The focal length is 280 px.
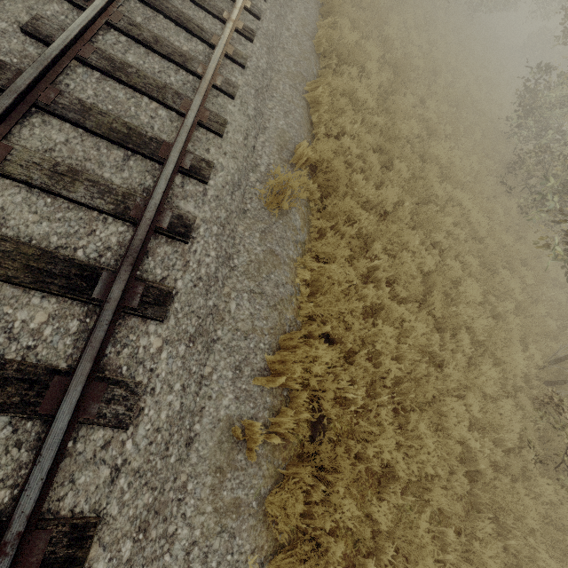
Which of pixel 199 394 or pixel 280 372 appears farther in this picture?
pixel 280 372

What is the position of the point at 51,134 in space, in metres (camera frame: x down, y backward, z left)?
(-1.63, -3.09, 2.54)

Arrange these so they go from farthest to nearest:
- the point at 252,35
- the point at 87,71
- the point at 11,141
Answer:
1. the point at 252,35
2. the point at 87,71
3. the point at 11,141

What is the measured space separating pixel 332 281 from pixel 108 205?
3239 millimetres

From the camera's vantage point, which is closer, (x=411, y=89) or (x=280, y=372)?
(x=280, y=372)

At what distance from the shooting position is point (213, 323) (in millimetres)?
3342

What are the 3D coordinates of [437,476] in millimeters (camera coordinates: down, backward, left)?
(3179, -4699, -2548)

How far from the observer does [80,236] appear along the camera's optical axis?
9.39 ft

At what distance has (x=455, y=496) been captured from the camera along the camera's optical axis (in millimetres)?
4469

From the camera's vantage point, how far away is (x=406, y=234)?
668 cm

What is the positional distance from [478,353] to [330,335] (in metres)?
3.95

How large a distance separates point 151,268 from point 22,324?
1.15 metres

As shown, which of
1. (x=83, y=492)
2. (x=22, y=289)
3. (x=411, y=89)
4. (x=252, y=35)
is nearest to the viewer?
(x=83, y=492)

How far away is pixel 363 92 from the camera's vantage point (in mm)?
7578

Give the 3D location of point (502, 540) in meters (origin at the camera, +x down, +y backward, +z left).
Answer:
(4.27, -4.74, -3.65)

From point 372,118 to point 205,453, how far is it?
863cm

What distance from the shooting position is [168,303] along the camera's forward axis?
9.79 feet

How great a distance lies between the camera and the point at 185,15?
193 inches

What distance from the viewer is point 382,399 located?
14.5 ft

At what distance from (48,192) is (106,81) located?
1927 millimetres

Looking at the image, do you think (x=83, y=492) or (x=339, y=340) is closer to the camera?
(x=83, y=492)

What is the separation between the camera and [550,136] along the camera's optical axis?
37.4 ft

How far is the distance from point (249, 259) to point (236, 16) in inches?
195
